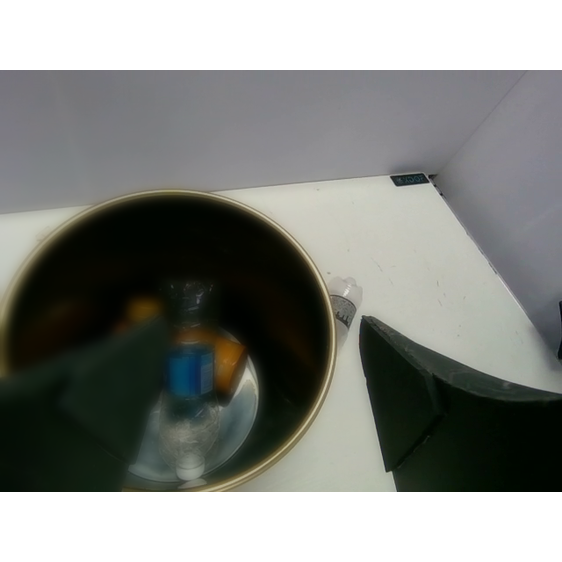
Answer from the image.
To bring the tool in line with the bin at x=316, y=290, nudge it right.
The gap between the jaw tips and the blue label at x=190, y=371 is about 0.231 m.
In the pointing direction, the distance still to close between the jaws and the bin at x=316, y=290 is 0.087 m.
